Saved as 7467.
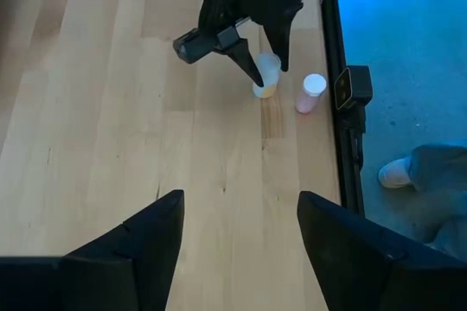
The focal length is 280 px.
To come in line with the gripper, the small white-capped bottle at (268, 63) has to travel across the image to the left.
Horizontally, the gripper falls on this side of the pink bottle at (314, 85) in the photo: left
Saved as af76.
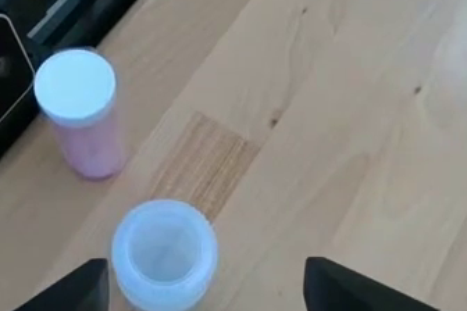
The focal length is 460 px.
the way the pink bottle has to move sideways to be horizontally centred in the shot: right.
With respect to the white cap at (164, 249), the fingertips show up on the right side of the frame.
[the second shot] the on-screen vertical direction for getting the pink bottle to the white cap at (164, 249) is down
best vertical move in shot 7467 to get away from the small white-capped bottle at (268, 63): down
